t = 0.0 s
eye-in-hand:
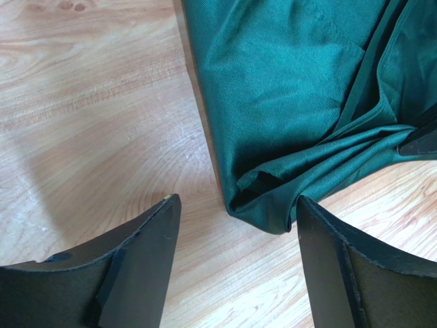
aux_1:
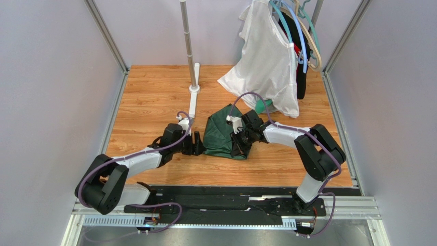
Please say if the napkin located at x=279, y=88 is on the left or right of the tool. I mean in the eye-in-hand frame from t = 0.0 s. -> right
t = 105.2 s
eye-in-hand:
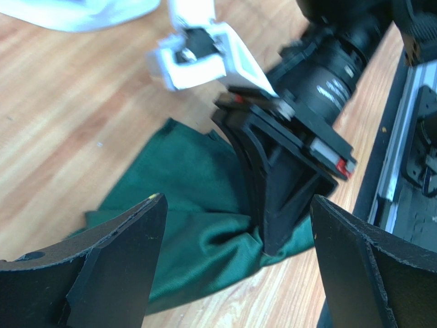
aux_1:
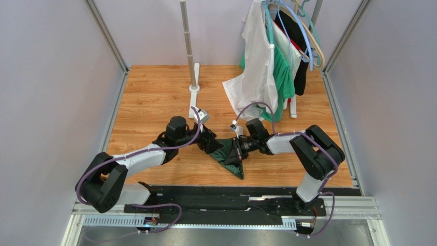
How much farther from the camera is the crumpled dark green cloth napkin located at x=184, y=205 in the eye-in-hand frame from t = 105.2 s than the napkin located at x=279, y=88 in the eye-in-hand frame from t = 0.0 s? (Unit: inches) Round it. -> 3
